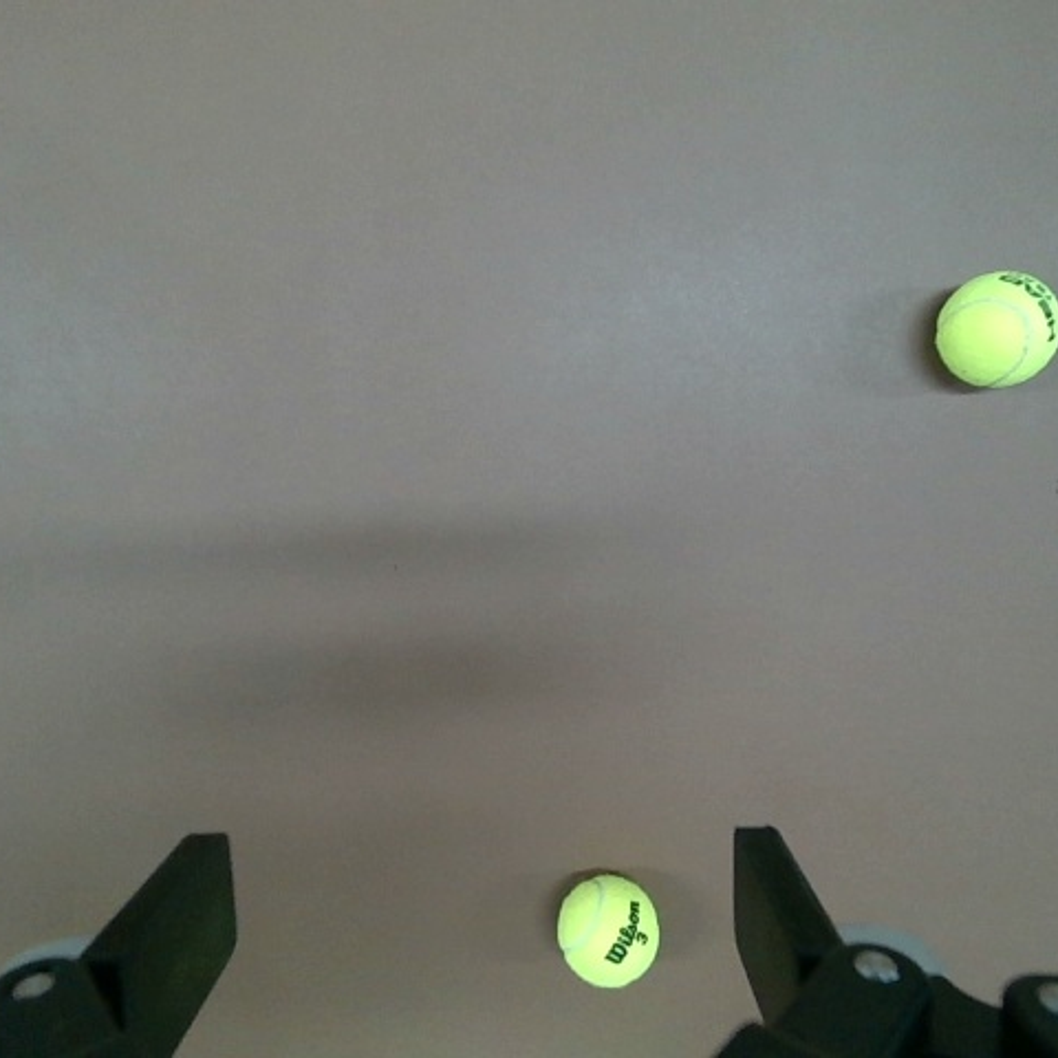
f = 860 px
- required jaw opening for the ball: 7 centimeters
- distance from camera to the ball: 55 centimeters
